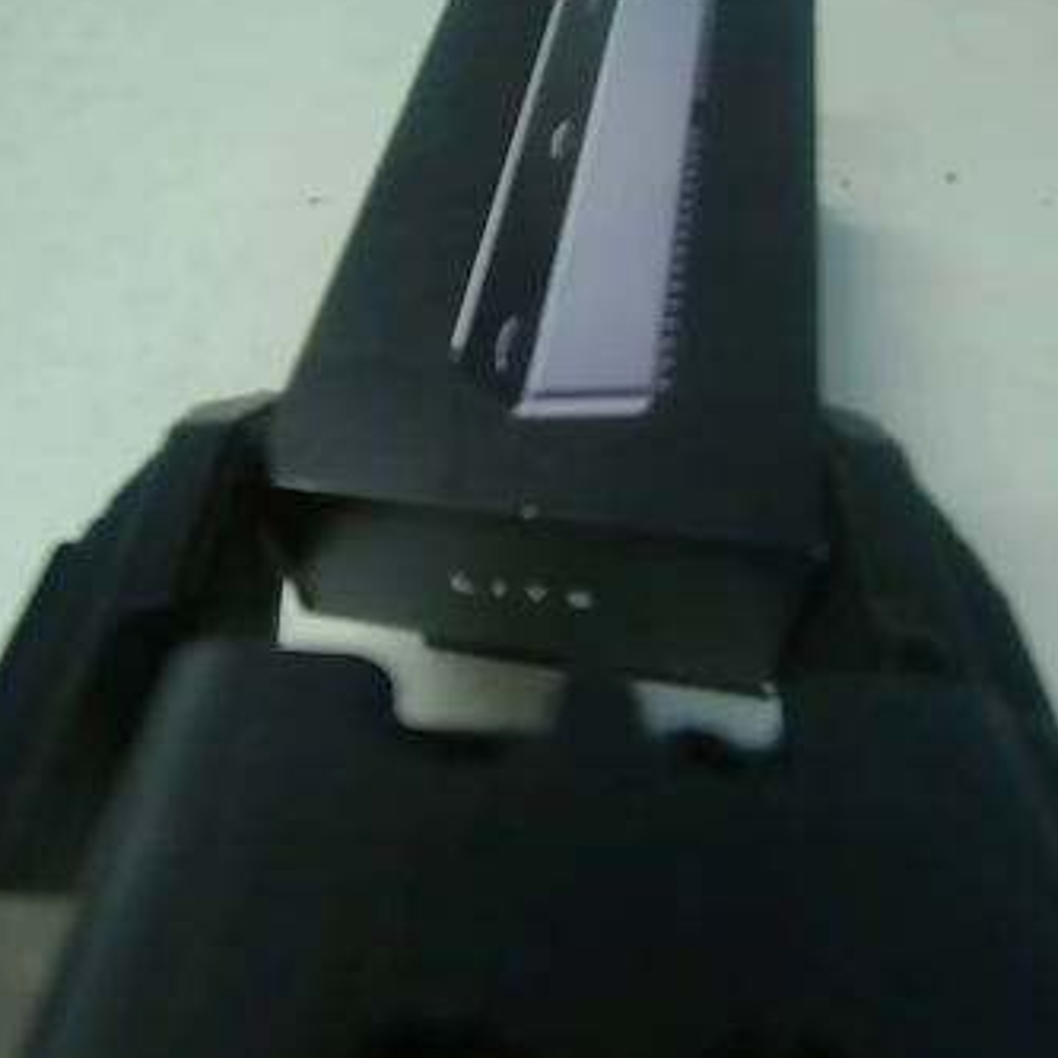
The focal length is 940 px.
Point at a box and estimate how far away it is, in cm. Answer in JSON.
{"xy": [551, 411], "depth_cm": 9.4}
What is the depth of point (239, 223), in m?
0.182
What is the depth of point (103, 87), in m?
0.202
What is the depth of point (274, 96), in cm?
20.2
